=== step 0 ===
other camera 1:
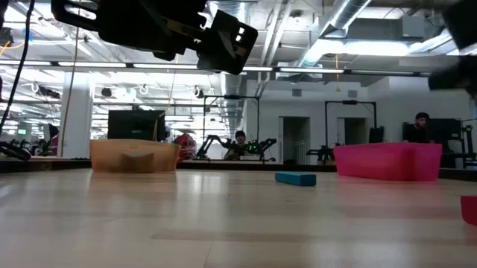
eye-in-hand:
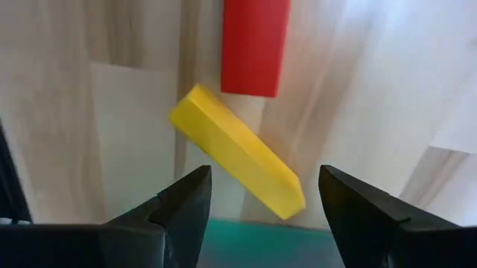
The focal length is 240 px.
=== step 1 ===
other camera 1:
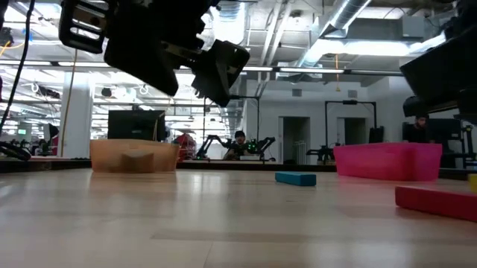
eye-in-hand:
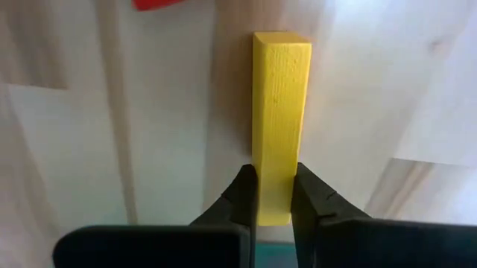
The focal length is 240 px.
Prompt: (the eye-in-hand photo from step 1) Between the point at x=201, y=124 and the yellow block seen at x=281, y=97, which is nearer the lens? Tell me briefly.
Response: The yellow block seen at x=281, y=97.

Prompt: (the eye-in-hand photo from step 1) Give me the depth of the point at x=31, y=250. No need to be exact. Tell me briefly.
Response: 16 cm from the camera.

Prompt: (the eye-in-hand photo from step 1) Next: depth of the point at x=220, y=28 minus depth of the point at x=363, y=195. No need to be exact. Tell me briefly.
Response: Just about -4 cm.

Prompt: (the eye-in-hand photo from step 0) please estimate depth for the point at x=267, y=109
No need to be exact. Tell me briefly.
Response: Somewhere near 12 cm.

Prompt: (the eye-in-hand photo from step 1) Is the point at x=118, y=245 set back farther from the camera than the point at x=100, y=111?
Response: nope

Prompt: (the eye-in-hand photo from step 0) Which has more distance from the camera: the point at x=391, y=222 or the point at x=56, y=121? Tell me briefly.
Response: It's the point at x=56, y=121.

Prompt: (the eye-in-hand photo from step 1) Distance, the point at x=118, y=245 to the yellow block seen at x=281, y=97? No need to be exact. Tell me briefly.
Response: That's roughly 6 cm.

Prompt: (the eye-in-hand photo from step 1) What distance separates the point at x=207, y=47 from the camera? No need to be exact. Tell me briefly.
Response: About 9 cm.

